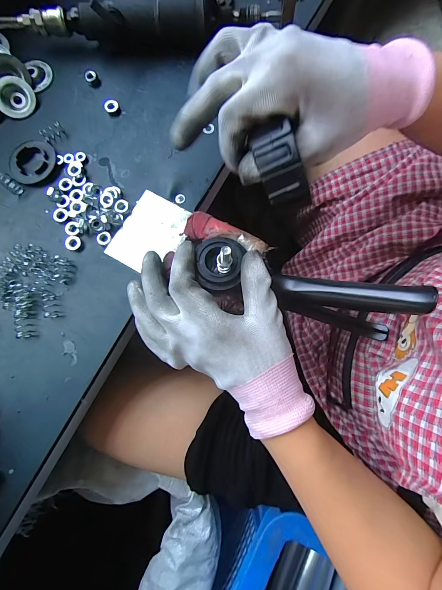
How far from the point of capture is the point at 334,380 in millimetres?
352

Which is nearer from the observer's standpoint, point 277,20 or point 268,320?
point 268,320

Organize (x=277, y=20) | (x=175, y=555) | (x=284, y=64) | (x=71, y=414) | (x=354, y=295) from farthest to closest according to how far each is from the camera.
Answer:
(x=175, y=555) → (x=277, y=20) → (x=71, y=414) → (x=354, y=295) → (x=284, y=64)

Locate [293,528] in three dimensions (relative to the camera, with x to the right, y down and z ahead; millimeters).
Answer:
(75, 239, 304)

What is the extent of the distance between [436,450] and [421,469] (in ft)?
0.065

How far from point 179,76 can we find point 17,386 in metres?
0.338

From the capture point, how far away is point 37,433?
0.809 feet

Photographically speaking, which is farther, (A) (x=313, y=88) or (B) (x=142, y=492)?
(B) (x=142, y=492)

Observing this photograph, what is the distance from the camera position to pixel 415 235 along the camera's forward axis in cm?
34.3

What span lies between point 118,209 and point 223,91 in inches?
5.62

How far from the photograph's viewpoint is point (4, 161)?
289 mm

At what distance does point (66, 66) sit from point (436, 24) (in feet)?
1.653

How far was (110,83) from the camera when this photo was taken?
314 millimetres

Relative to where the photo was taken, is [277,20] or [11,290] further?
[277,20]

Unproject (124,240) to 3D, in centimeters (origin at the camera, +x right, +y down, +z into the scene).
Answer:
(-9.1, -5.2, 28.0)

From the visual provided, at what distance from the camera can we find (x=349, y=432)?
1.065 feet

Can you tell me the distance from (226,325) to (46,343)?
171 millimetres

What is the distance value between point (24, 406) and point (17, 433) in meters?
0.021

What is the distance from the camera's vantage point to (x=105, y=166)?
29.7 centimetres

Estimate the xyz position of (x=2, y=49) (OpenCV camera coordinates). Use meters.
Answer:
(-0.223, -0.250, 0.302)

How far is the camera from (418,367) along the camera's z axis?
21.8cm

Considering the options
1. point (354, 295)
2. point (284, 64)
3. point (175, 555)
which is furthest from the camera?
point (175, 555)

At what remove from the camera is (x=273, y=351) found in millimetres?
216
